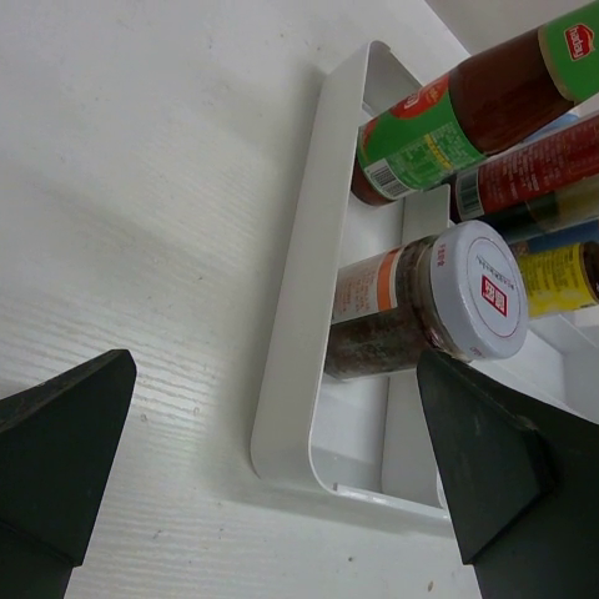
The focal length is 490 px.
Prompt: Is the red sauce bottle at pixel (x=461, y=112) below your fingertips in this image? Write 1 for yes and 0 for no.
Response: 0

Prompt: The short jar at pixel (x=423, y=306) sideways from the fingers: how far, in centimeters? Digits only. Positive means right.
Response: 6.0

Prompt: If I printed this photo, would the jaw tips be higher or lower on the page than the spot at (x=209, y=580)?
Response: higher

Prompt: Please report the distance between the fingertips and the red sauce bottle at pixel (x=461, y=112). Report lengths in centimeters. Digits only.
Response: 18.0

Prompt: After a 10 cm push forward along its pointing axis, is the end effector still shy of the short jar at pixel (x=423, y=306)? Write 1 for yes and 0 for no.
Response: 0

